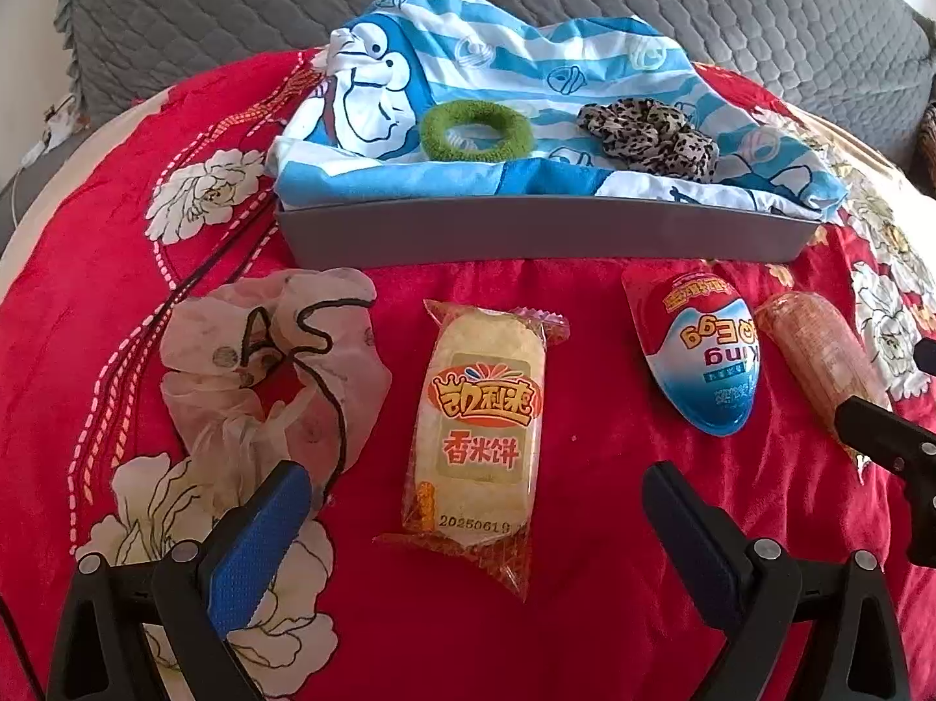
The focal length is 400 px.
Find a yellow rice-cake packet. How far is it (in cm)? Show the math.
Location: (469, 494)
Edge pixels: (413, 435), (538, 455)
Size in the image = √((538 - 413)² + (455 - 435)²) = 127 px
Physical size ≈ 3.9 cm
Depth = focal length × physical size / size in the image = 400 × 3.9 / 127 = 12.3 cm
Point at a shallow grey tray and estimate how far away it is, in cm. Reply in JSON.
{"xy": [379, 233], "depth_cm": 16.4}
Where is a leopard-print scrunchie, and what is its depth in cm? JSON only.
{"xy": [653, 136], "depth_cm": 20.2}
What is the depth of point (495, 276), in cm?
18.2
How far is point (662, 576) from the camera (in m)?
0.108
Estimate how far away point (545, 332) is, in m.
0.148
